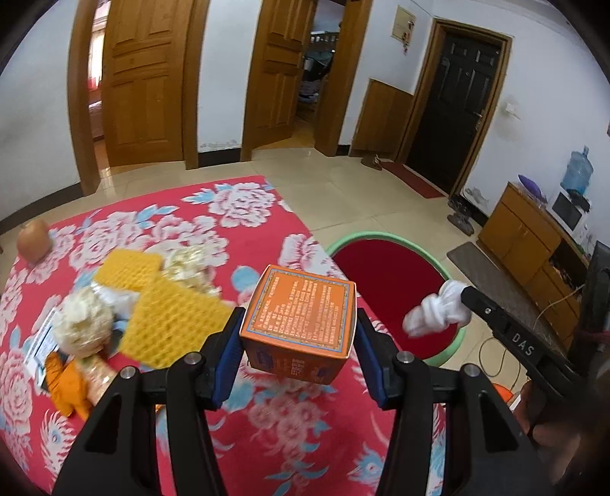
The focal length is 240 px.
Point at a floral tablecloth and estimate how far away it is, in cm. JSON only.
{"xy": [229, 229], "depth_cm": 31.5}
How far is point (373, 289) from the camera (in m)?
0.46
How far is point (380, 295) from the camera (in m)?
0.47
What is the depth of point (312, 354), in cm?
8.7
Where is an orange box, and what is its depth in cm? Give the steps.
Position in the image: (299, 313)
Edge pixels: (245, 314), (353, 336)
Apparent size = sqrt((353 - 245)**2 + (336 - 314)**2) = 110 px
Actual size ~ 4.7 cm
Distance = focal length * actual size / apparent size = 240 * 4.7 / 110 = 10.3 cm
